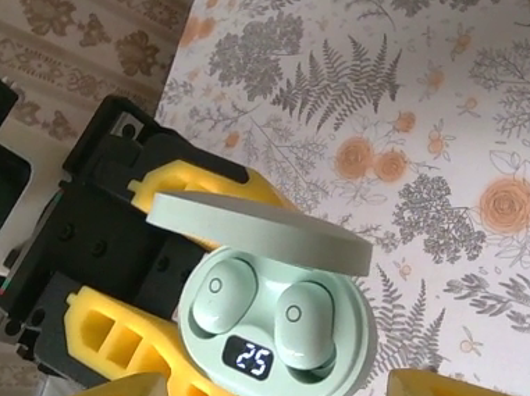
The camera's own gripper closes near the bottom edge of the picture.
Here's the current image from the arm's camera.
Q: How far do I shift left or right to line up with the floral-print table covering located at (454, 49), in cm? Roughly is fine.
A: Roughly 15 cm to the right.
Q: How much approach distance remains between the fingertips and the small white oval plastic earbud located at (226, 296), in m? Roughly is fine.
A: Still 0.05 m.
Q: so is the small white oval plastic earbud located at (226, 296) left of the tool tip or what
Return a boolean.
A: True
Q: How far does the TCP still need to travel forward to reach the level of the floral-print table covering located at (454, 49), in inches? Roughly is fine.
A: The floral-print table covering located at (454, 49) is 15 in ahead.
